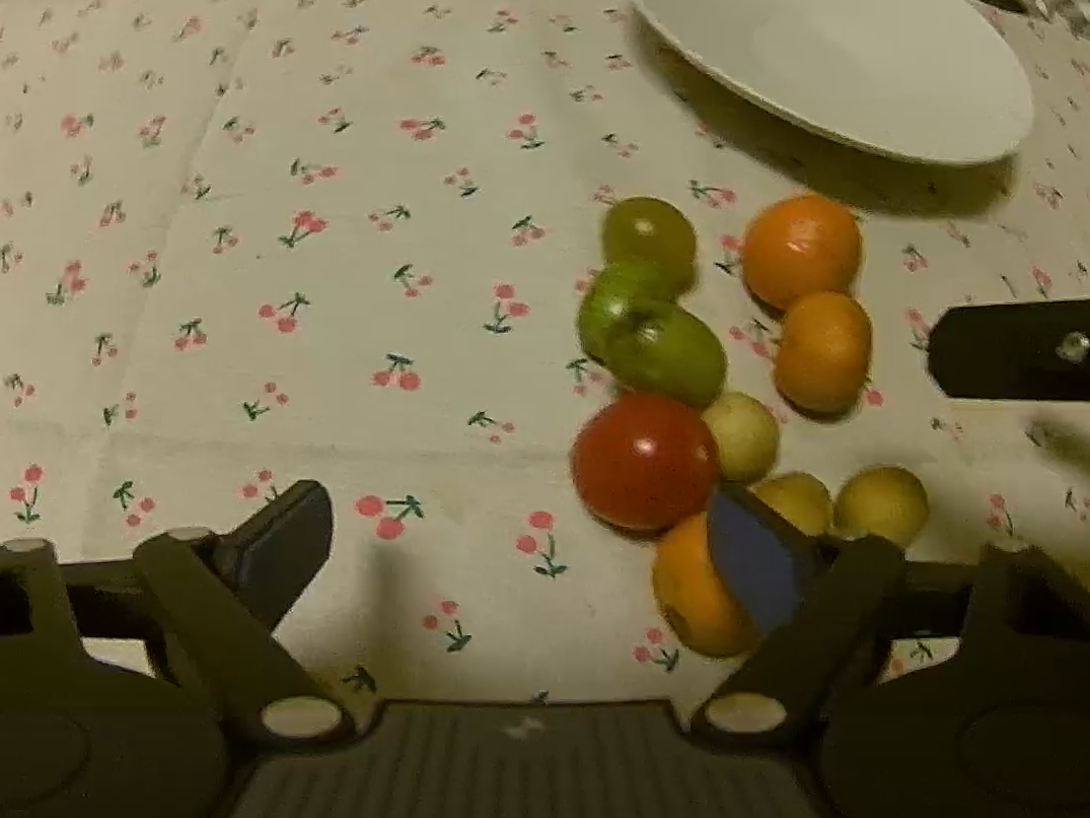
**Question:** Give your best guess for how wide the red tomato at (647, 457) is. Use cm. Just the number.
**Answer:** 4

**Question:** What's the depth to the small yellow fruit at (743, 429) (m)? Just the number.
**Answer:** 0.20

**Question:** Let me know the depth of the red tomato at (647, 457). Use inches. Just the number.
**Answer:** 7

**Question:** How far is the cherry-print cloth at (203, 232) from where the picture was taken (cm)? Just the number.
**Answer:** 25

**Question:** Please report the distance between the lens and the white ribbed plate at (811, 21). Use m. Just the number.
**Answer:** 0.36

